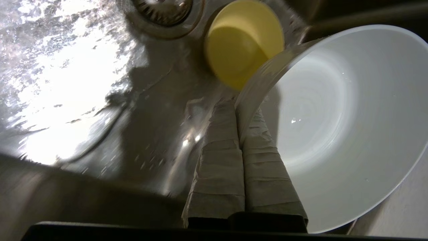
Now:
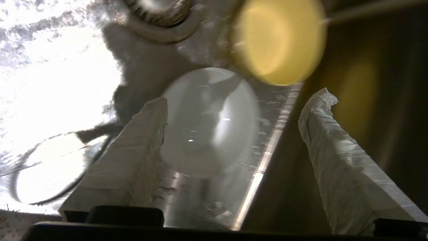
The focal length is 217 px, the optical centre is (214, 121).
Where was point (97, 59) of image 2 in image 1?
[109, 47]
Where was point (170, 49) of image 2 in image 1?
[171, 43]
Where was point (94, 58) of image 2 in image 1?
[106, 47]
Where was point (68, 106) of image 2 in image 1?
[83, 84]
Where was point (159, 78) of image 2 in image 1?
[160, 67]
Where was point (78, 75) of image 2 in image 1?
[92, 60]
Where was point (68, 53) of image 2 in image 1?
[86, 41]
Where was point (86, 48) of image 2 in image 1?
[101, 37]
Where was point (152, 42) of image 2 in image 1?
[156, 36]
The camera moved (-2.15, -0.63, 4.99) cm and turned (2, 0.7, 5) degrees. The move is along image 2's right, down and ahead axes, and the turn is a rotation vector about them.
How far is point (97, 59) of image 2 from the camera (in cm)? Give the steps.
Match in image 1: (109, 47)
Lens distortion: small
Corrected for the turn = (109, 47) rotated by (-2, -0.7, -5) degrees = (101, 64)
Shift in y = 64 - 59 = 5 px, too small to triangulate
Estimated depth ≈ 23.3 cm
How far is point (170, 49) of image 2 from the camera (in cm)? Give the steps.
Match in image 1: (171, 43)
Lens distortion: small
Corrected for the turn = (171, 43) rotated by (-2, -0.7, -5) degrees = (162, 55)
Shift in x = 162 - 170 = -8 px, too small to triangulate
Estimated depth ≈ 26.3 cm
